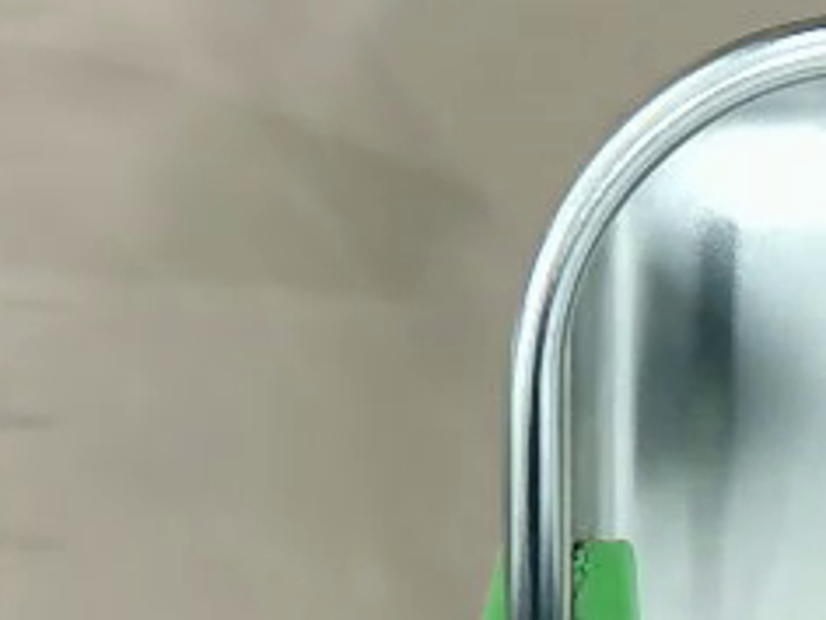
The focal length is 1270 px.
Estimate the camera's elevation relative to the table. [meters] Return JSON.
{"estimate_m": 0.332}
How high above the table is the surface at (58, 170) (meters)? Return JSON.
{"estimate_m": 0.000}
